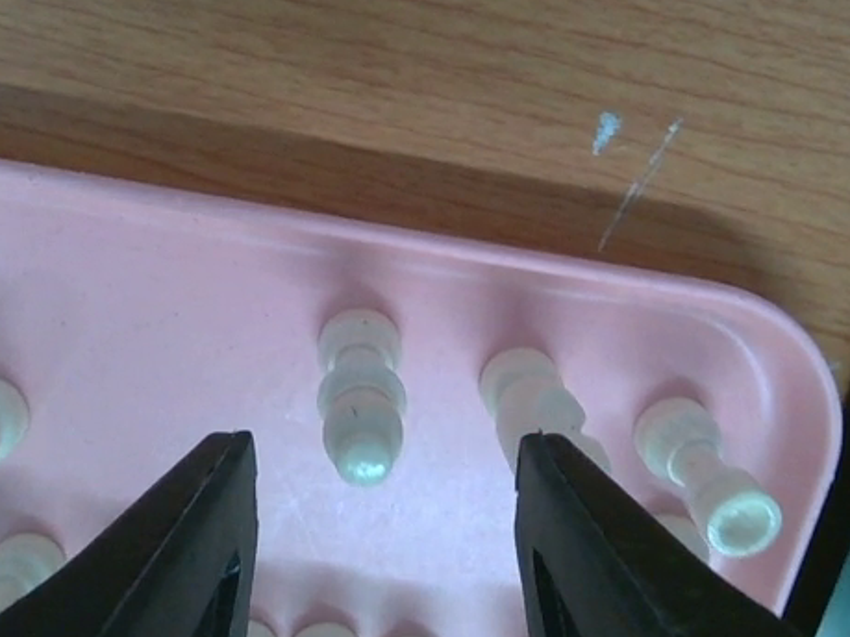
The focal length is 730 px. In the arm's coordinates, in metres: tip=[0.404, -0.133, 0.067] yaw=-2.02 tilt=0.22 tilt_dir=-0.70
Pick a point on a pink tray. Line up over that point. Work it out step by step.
Pink tray: pixel (154, 315)
Going straight down, the gripper lands at: (383, 420)
Offset right in the picture ≈ -0.044 m
Offset up in the picture ≈ 0.003 m
Picture right, in the arm's axes = (cos(yaw), sin(yaw)) = (cos(-2.02), sin(-2.02)) = (-0.434, -0.901)
Picture up, in the arm's axes = (-sin(yaw), cos(yaw)) = (0.901, -0.434)
Move = offset right × picture right + offset up × picture up = -0.044 × (-0.434, -0.901) + 0.003 × (0.901, -0.434) = (0.022, 0.038) m
Goal = tip + move = (0.404, -0.133) + (0.022, 0.038) = (0.426, -0.095) m
Length of the move = √(0.022² + 0.038²) = 0.044 m
Already lined up (within 0.02 m)? 0.044 ≥ 0.02, so no
